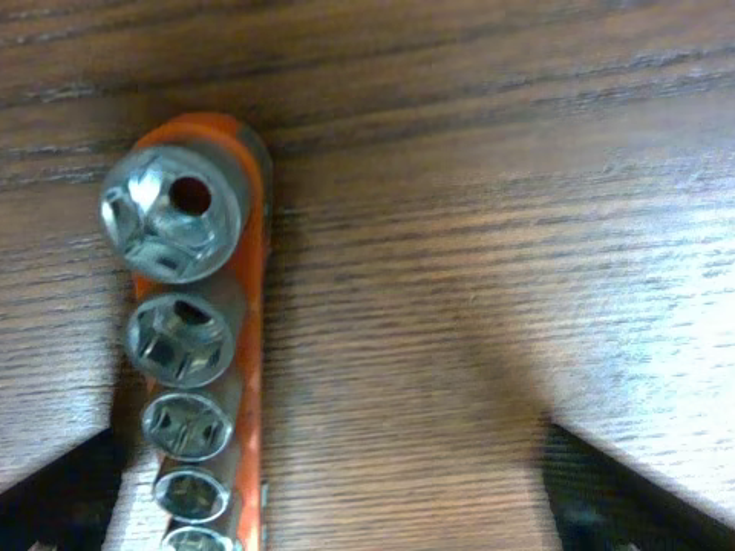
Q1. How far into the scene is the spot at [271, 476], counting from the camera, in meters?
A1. 0.099 meters

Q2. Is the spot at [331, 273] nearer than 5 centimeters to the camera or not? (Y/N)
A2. N

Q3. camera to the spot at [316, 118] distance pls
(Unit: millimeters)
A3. 70 millimeters

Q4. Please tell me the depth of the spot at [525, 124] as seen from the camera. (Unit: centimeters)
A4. 7.2 centimeters

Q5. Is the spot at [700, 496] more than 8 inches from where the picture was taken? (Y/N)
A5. N

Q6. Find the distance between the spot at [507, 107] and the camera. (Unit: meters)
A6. 0.071 meters

